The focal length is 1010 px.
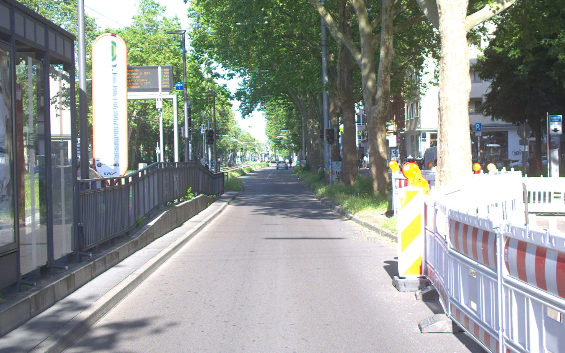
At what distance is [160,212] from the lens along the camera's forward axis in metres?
19.4

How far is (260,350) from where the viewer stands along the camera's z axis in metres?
8.15

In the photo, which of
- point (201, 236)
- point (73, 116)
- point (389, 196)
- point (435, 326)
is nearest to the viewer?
point (435, 326)

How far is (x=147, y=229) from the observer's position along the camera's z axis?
16952 millimetres

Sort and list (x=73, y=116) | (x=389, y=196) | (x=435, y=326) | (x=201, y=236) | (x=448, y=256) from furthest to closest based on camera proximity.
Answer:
(x=389, y=196)
(x=201, y=236)
(x=73, y=116)
(x=448, y=256)
(x=435, y=326)

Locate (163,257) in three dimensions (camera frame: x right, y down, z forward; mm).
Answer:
(-1737, 1246, 15001)

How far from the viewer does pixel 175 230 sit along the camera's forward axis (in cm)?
2024

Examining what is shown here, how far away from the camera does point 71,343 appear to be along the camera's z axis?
323 inches

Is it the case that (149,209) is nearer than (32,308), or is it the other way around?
(32,308)

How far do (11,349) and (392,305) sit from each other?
4434 millimetres

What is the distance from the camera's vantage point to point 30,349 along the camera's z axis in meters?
7.63

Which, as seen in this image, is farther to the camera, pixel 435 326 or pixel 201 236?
pixel 201 236

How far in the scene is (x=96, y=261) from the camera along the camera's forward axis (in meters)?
12.3

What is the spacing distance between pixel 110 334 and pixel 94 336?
0.46 ft

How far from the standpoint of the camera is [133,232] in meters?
16.1

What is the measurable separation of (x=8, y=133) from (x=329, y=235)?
40.5 feet

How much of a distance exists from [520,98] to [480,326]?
53.9 m

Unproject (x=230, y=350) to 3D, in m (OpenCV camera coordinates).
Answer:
(-0.40, 1.43, 8.16)

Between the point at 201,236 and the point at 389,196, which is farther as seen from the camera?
the point at 389,196

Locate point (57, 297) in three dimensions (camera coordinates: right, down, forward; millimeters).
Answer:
(-2170, 1203, 9823)

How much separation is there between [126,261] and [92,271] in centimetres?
225

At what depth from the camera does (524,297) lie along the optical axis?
21.1ft

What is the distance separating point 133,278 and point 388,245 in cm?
697
